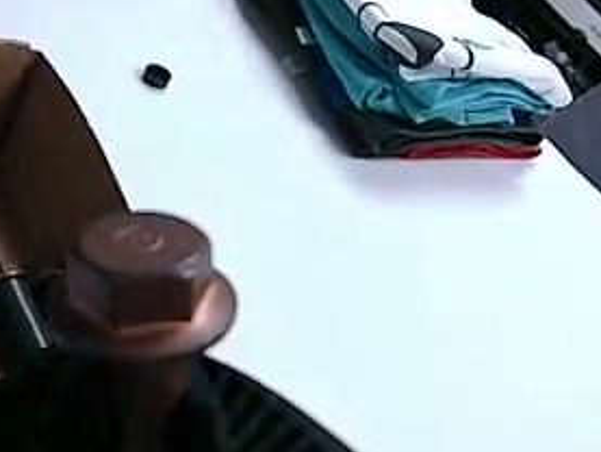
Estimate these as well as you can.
Depth check: which is nearer the camera, the surface at (x=595, y=122) or the surface at (x=174, y=346)?
the surface at (x=174, y=346)
How far off is the surface at (x=404, y=72) from whoever took this picture, in inches?
22.9 in
How far off is the surface at (x=445, y=153) from whoever took this picture, in inches?
25.2 in
Report the depth value at the surface at (x=120, y=135). [inches]
20.3 in
What's the camera depth reading for the surface at (x=445, y=229), in inches?
23.3 in
Judging from the image, how far is the surface at (x=120, y=135) from the surface at (x=404, y=374), in inches?
7.5 in
Find the depth of the surface at (x=404, y=374). [inches]
19.1 in
need distance the surface at (x=445, y=153) to the surface at (x=404, y=72)
[inches]
3.1 in
